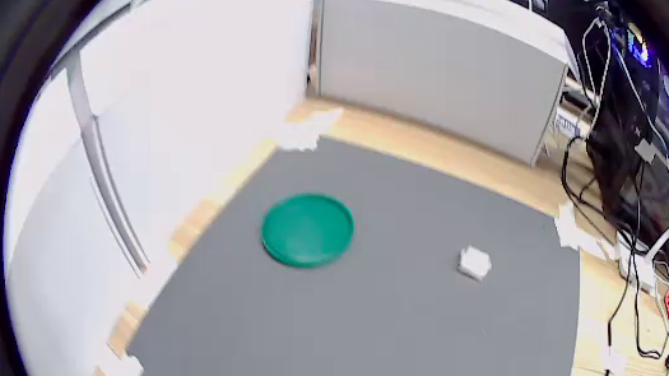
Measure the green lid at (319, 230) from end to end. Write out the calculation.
True size ≈ 8.4 cm
Edges: (263, 230), (352, 230)
Size in the image = 352 - 263 = 89 px
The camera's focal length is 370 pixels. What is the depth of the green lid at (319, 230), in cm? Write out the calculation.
Distance from the camera = focal length × true size / size in the image = 370 × 8.4 / 89 = 34.9 cm
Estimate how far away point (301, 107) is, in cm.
48.9
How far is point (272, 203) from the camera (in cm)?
36.3
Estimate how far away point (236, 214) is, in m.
0.35
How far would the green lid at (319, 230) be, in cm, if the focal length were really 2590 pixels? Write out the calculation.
Distance from the camera = focal length × true size / size in the image = 2590 × 8.4 / 89 = 244.4 cm
